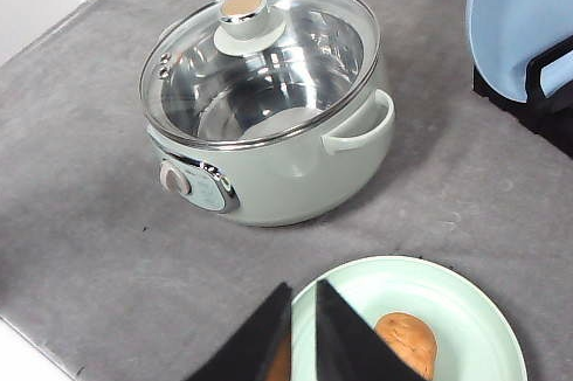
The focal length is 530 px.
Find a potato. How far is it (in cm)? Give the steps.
Position in the image: (407, 344)
Edges: (386, 314), (434, 363)
Size in pixels = sqrt((434 - 386)^2 + (363 - 314)^2) = 69 px
True size ≈ 5.1 cm
Depth = focal length * true size / size in pixels = 530 * 5.1 / 69 = 39.2 cm
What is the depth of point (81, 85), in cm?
79.2
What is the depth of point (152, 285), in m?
0.536
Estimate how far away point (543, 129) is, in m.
0.547
